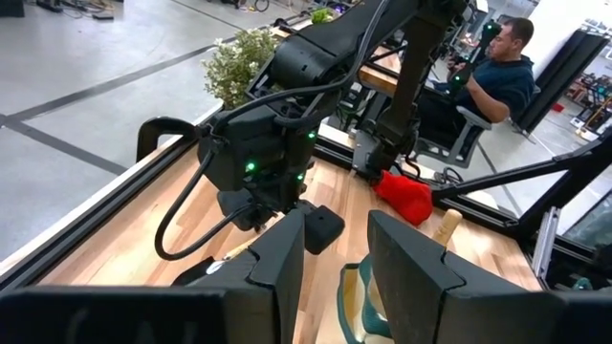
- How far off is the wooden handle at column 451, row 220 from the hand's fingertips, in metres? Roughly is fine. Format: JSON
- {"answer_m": 0.29}
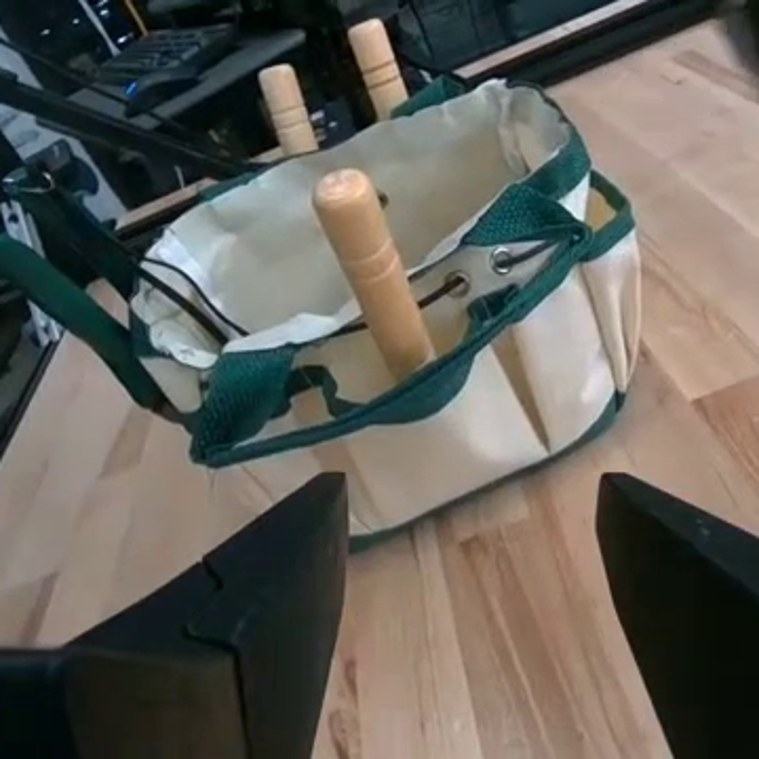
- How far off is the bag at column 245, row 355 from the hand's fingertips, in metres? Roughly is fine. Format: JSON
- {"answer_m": 0.14}
